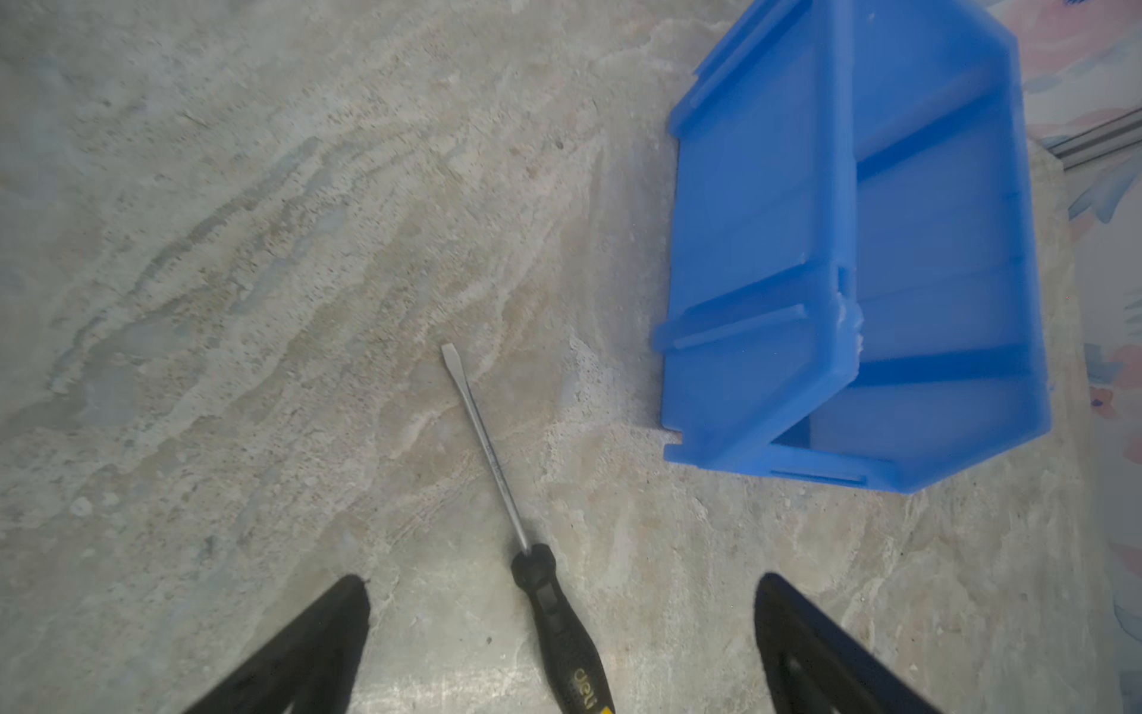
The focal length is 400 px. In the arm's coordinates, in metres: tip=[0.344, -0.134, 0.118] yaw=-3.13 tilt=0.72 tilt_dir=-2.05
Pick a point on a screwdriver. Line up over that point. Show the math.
Screwdriver: pixel (573, 665)
Going straight down, the gripper lands at: (480, 508)
Gap right in the picture ≈ 0.038 m
Gap up in the picture ≈ -0.061 m
Picture right, in the arm's axes = (cos(yaw), sin(yaw)) = (cos(-3.13), sin(-3.13)) = (-1.000, -0.012)
Picture up, in the arm's axes = (-sin(yaw), cos(yaw)) = (0.012, -1.000)
Move = gap right × picture right + gap up × picture up = 0.038 × (-1.000, -0.012) + (-0.061) × (0.012, -1.000) = (-0.039, 0.061) m
New position = tip + move = (0.344, -0.134) + (-0.039, 0.061) = (0.305, -0.073) m
Length of the move = √((-0.039)² + 0.061²) = 0.072 m
Already lined up (within 0.02 m)? 0.072 ≥ 0.02, so no
